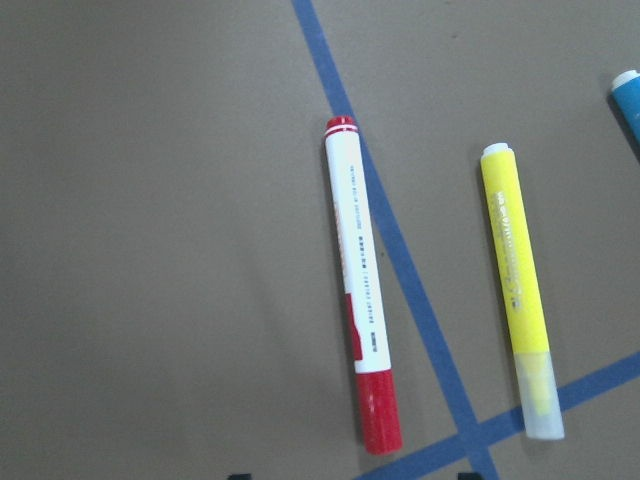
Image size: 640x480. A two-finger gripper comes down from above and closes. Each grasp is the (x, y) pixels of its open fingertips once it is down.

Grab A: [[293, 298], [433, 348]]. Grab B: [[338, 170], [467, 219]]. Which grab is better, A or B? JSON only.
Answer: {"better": "A", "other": "finger_hits_object"}

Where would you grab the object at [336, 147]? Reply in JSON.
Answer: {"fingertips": [[316, 279], [397, 271]]}

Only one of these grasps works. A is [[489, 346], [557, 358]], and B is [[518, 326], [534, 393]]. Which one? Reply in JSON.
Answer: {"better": "A", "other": "too_narrow"}

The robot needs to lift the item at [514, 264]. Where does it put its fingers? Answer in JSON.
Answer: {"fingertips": [[475, 285], [548, 280]]}

